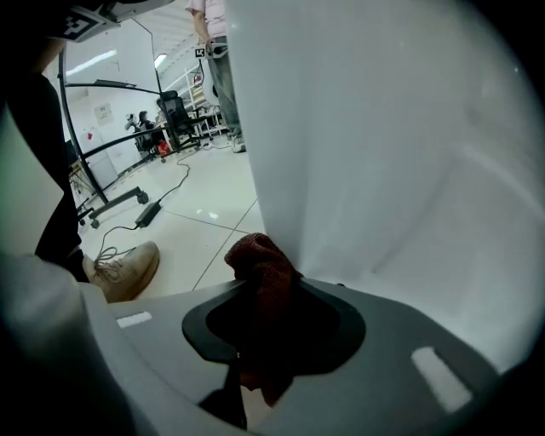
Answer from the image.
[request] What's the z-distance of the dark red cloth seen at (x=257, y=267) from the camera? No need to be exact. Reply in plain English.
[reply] It's roughly 10 centimetres from the lens.
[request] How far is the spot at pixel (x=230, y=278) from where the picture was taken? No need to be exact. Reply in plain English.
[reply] 21 centimetres.
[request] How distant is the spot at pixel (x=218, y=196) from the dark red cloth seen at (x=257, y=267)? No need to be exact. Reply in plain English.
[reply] About 41 centimetres, straight-line.
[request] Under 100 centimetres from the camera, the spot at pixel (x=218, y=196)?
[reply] Yes.
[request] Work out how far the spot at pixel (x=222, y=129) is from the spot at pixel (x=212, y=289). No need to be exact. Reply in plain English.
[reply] Approximately 355 centimetres.
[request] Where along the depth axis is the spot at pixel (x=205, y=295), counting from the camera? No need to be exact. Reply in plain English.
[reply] Its depth is about 7 centimetres.
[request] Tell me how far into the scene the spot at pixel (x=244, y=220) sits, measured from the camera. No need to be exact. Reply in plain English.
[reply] Its depth is about 33 centimetres.
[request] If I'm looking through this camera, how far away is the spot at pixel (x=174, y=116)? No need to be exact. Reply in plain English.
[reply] The spot at pixel (x=174, y=116) sits about 134 centimetres away.
